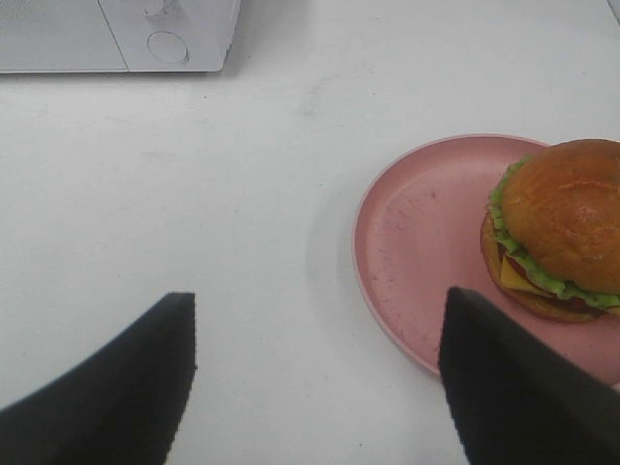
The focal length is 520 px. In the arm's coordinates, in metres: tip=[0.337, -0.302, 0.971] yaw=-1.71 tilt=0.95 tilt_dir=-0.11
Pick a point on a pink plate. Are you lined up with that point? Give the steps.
Pink plate: at (423, 234)
Going straight down, the gripper lands at: (329, 463)
Offset right in the image ≈ 0.076 m
Offset up in the image ≈ 0.154 m
Image right, in the arm's axes = (cos(yaw), sin(yaw)) = (cos(-1.71), sin(-1.71)) = (-0.139, -0.990)
Image up, in the arm's axes = (-sin(yaw), cos(yaw)) = (0.990, -0.139)
Move = offset right · image right + offset up · image up = 0.076 · (-0.139, -0.990) + 0.154 · (0.990, -0.139) = (0.142, -0.097) m
Target = tip + move = (0.337, -0.302) + (0.142, -0.097) = (0.479, -0.399) m
Length of the move = √(0.142² + (-0.097)²) = 0.172 m
Lined up (within 0.02 m)? 0.172 ≥ 0.02, so no
